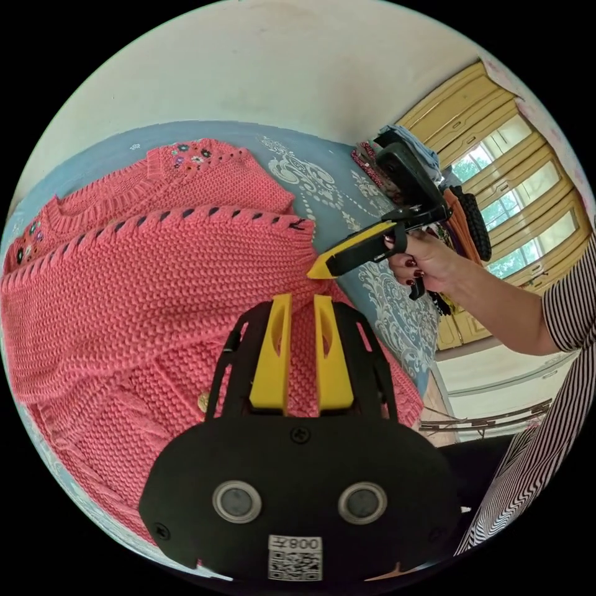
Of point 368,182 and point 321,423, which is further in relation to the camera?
point 368,182

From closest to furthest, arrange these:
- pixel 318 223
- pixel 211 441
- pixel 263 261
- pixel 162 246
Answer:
1. pixel 211 441
2. pixel 162 246
3. pixel 263 261
4. pixel 318 223

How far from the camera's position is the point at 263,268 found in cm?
22.0

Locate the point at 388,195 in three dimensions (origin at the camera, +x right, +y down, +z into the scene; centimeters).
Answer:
(50.6, -61.3, 80.5)

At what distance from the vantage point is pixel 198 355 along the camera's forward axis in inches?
6.53

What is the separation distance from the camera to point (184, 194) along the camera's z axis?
8.30 inches

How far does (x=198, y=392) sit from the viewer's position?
0.499 ft

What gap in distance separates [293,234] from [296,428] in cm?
26.6

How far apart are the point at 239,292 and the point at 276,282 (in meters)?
0.051

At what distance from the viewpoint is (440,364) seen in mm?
1564

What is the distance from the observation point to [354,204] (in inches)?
21.13

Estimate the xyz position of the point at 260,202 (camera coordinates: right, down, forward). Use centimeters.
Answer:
(-6.9, -18.0, 27.6)

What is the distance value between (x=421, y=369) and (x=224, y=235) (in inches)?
21.33

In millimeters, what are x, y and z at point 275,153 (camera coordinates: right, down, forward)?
(-75, -473, 427)

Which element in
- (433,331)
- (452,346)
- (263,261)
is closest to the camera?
(263,261)

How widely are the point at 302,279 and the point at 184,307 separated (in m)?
0.157

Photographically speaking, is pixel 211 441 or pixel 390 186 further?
pixel 390 186

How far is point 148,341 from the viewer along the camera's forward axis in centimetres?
12.2

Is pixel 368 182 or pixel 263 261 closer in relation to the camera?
pixel 263 261

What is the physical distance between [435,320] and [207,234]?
29.08 inches

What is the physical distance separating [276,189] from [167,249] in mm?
234

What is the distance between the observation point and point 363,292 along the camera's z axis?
0.370 metres

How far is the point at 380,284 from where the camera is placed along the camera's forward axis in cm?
42.0
